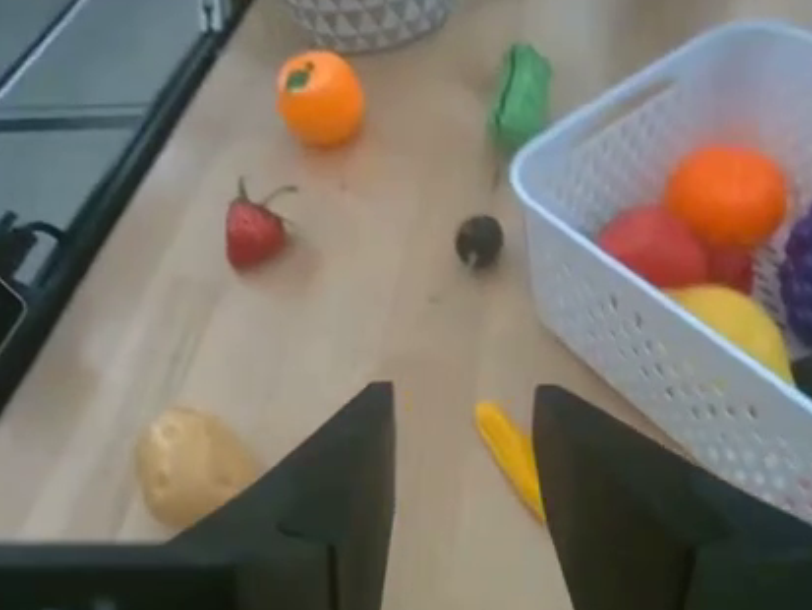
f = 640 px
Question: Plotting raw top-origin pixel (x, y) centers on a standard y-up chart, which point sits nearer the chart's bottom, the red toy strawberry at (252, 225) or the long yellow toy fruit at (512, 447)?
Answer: the red toy strawberry

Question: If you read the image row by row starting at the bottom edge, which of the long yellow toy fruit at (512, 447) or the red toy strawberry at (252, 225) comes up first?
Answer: the long yellow toy fruit

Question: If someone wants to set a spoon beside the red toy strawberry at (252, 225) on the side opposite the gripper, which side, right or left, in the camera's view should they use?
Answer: left

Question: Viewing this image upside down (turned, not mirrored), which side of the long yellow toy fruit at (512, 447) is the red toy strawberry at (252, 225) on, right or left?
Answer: right

